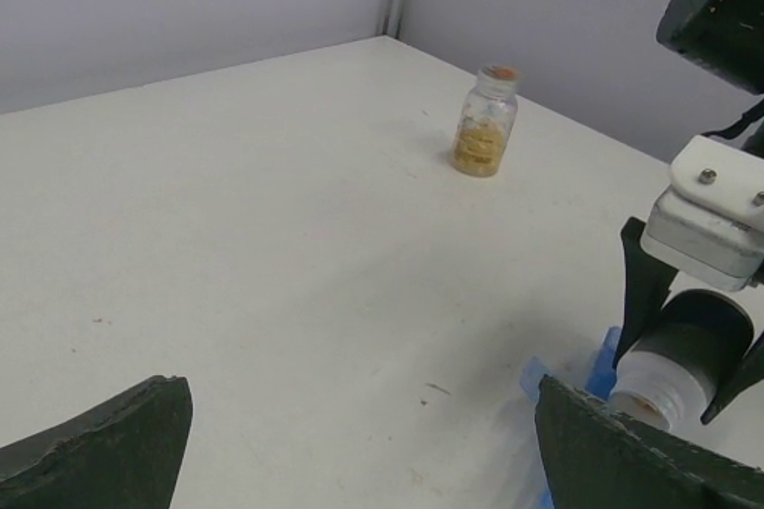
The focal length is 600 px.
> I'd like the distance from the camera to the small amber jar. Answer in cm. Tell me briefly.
55.1 cm or so.
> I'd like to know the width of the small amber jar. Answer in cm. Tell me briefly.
About 4.9 cm.
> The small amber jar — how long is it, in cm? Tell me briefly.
Best guess, 10.0 cm.
